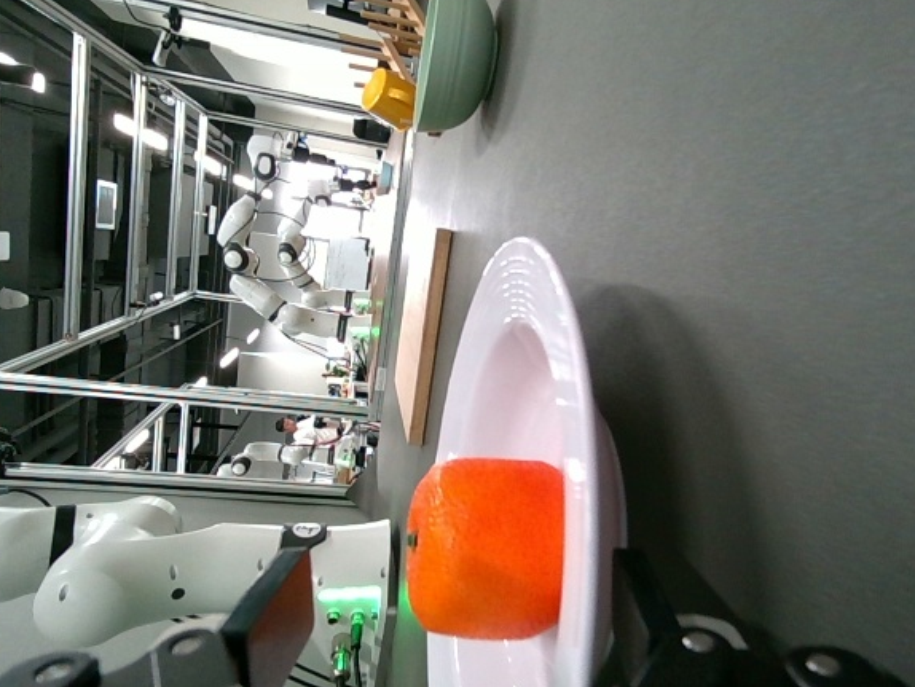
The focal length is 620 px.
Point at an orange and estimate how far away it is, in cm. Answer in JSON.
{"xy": [483, 517], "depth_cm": 19.8}
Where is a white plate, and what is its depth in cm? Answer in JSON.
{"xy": [520, 394], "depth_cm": 26.9}
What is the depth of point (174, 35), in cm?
180.1
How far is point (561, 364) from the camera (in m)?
0.161
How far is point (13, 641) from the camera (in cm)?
85.8
